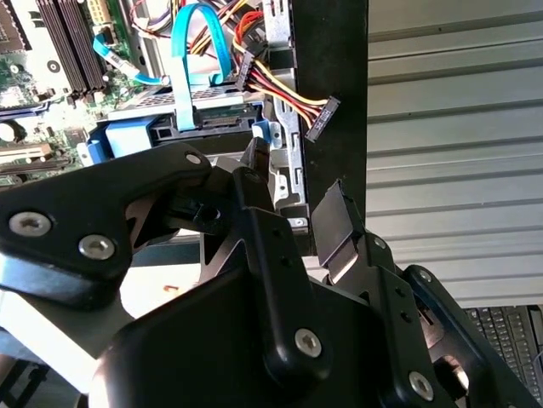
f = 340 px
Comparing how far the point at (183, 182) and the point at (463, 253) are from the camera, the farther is the point at (463, 253).
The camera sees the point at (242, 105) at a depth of 20.4 cm.
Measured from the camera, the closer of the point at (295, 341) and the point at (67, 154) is the point at (295, 341).
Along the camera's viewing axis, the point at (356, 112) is 17.7 cm out.
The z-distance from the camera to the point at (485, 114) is 34.7 cm.
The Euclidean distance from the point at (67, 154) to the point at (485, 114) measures 45.2 cm.
